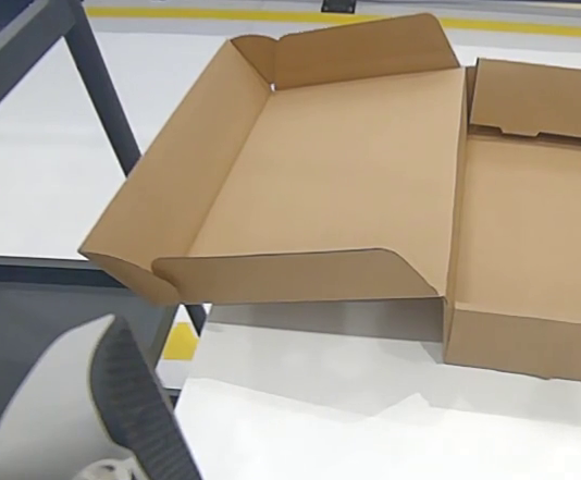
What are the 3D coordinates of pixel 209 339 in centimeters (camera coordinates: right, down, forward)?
(-6.2, 7.5, 40.3)

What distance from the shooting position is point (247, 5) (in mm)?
2317

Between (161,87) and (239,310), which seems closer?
(239,310)

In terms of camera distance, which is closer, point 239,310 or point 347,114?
point 239,310

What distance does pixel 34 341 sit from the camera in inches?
26.60

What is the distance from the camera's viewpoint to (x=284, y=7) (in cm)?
228.6

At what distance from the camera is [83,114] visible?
1.88m

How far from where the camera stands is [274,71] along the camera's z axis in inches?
22.80

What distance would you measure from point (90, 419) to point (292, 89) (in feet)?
1.75

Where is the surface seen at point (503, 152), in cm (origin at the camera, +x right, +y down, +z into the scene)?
(21.7, -9.1, 53.2)

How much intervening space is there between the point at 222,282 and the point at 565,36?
2.03 m

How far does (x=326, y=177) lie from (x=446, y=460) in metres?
0.25

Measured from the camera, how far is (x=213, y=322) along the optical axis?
41.3cm

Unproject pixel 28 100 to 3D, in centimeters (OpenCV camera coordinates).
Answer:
(-88.2, -46.2, 197.5)

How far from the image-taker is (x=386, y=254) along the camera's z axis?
0.978 ft

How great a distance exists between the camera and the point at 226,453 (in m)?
0.34

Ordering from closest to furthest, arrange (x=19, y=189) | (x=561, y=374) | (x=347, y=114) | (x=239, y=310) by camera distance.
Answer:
(x=561, y=374) → (x=239, y=310) → (x=347, y=114) → (x=19, y=189)

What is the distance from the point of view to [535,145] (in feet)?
1.77

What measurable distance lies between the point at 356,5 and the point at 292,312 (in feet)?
6.79

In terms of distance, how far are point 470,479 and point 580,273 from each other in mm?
209

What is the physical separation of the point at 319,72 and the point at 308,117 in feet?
0.21

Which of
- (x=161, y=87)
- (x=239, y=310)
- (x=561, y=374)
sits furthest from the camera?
(x=161, y=87)
